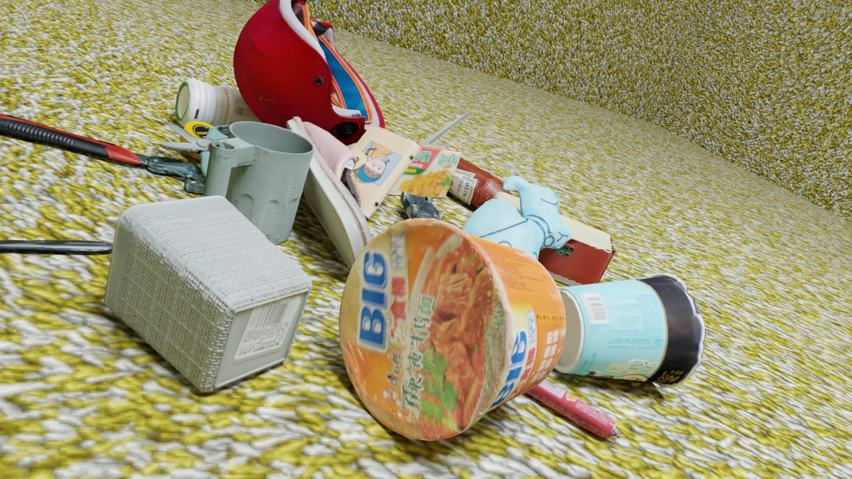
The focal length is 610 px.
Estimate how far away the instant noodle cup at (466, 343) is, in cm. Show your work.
Edge pixels: (339, 328), (565, 328)
True span ≈ 16.9 cm
Span in pixels = 565 - 339 = 226 px
Depth = focal length × true span / span in pixels = 610 × 16.9 / 226 = 45.6 cm
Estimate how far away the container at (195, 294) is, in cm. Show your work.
Edge pixels: (121, 214), (285, 359)
True span ≈ 15.6 cm
Span in pixels = √((285 - 121)² + (359 - 214)²) = 219 px
Depth = focal length × true span / span in pixels = 610 × 15.6 / 219 = 43.5 cm
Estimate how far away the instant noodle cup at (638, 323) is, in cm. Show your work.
Edge pixels: (565, 329), (704, 329)
True span ≈ 13.2 cm
Span in pixels = 704 - 565 = 139 px
Depth = focal length × true span / span in pixels = 610 × 13.2 / 139 = 57.9 cm
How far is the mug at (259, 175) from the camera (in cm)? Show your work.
Edge pixels: (300, 135), (270, 241)
True span ≈ 10.8 cm
Span in pixels = √((300 - 270)² + (241 - 135)²) = 110 px
Depth = focal length × true span / span in pixels = 610 × 10.8 / 110 = 59.9 cm
